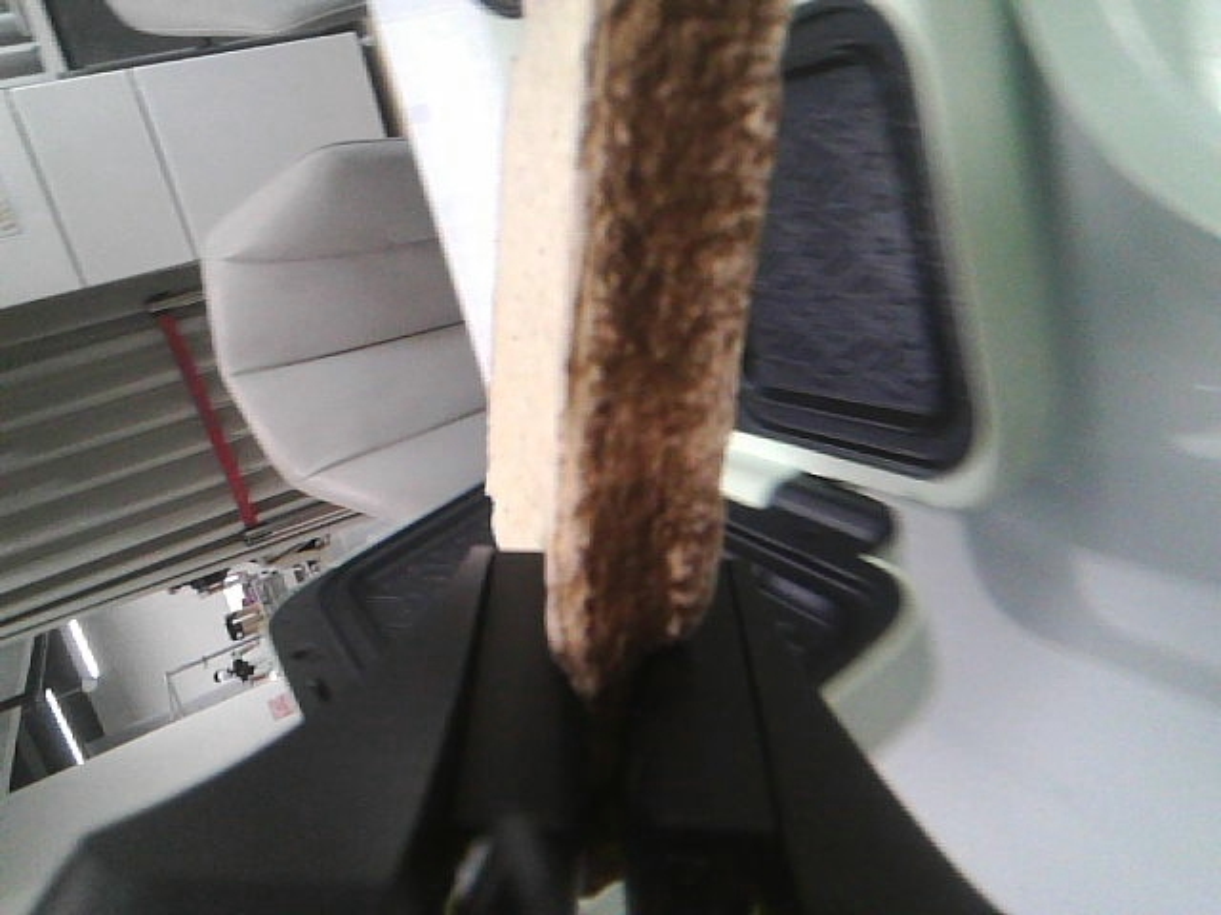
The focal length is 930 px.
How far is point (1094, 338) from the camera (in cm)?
27.5
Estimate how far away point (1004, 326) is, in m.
0.26
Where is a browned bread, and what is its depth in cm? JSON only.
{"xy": [683, 81], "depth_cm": 7.7}
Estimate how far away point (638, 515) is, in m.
0.09
